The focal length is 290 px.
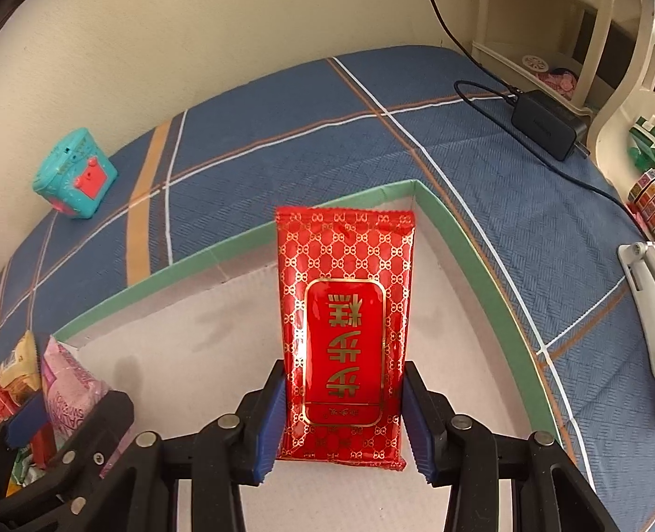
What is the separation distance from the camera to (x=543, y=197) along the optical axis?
6.62 inches

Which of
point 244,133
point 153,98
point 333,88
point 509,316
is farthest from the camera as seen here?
point 153,98

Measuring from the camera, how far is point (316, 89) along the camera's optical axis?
0.261m

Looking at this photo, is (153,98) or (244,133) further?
(153,98)

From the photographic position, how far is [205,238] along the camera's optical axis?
18.5 centimetres

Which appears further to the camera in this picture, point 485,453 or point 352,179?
point 352,179

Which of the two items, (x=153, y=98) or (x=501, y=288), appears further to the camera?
(x=153, y=98)

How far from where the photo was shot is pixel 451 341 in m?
0.133

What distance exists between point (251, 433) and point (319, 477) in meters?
0.071

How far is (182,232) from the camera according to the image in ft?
0.626

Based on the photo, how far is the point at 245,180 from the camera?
0.204m

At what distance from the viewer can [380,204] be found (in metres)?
0.156

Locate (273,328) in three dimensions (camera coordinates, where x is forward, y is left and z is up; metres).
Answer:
(0.151, 0.029, -0.033)

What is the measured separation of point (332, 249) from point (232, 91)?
1.020 feet

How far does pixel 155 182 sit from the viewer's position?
226mm

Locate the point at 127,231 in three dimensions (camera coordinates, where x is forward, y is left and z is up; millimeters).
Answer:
(205, 173, 34)

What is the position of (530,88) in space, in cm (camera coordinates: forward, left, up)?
(26.8, -27.4, 25.6)

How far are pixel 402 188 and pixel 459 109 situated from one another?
15.6 cm

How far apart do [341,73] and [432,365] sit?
311 millimetres

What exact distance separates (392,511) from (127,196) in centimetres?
32.4

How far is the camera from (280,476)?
0.373 feet

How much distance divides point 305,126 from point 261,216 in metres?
0.101

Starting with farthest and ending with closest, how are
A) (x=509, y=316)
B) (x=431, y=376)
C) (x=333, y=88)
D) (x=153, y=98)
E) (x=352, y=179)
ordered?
(x=153, y=98) > (x=333, y=88) > (x=352, y=179) > (x=431, y=376) > (x=509, y=316)
